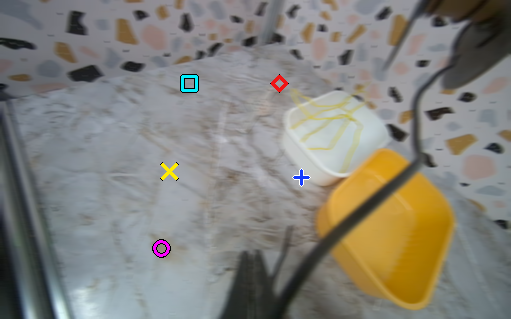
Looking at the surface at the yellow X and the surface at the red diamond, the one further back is the surface at the red diamond.
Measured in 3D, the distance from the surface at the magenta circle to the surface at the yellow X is eleven centimetres.
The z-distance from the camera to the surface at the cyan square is forty-four centimetres.
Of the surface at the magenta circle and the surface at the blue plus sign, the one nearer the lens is the surface at the magenta circle.
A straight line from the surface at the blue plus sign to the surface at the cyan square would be thirty-four centimetres long.
